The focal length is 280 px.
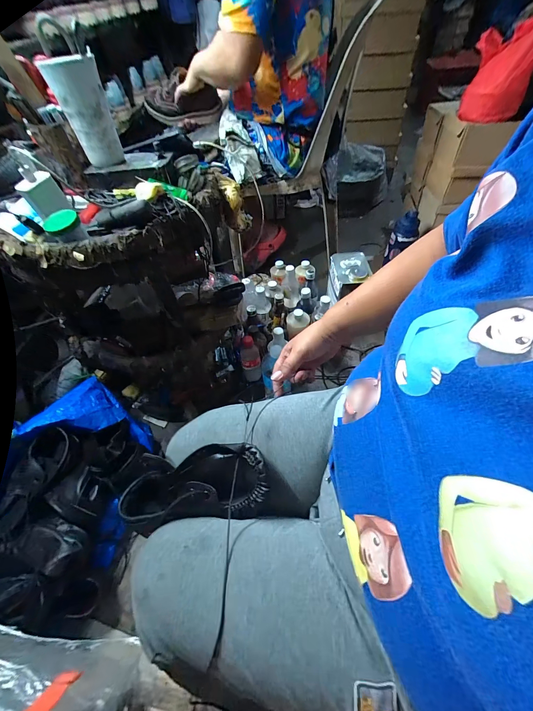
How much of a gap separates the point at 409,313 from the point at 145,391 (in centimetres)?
76.7

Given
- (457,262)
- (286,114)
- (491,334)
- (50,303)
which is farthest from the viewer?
(286,114)

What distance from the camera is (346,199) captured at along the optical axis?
142.7 cm

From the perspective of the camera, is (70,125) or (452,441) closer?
(452,441)

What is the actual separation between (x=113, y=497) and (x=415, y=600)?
2.239 ft

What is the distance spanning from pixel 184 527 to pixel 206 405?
1.750ft

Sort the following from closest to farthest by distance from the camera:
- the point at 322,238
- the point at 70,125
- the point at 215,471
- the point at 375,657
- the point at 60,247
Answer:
the point at 375,657 < the point at 215,471 < the point at 60,247 < the point at 70,125 < the point at 322,238

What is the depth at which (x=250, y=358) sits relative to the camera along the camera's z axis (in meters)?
0.831

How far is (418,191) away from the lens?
107.3 cm

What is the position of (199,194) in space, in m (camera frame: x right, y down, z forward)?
(-0.116, -0.281, 0.497)

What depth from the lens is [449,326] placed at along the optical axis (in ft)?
0.532

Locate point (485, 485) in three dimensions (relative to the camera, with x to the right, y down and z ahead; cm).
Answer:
(9.6, 5.7, 12.5)

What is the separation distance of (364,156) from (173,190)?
4.224 ft

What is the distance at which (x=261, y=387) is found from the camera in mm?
893

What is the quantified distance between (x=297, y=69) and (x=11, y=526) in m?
1.210

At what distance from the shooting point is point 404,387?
0.179 m

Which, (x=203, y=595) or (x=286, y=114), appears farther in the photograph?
(x=286, y=114)

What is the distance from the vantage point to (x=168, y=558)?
28.0 centimetres

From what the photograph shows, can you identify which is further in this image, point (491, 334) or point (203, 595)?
point (203, 595)

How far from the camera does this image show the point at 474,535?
12.1cm

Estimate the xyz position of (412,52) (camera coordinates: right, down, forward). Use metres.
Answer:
(0.708, -1.463, 1.376)

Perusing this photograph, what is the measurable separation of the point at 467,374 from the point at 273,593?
0.250 meters

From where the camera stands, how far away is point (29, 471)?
23.42 inches
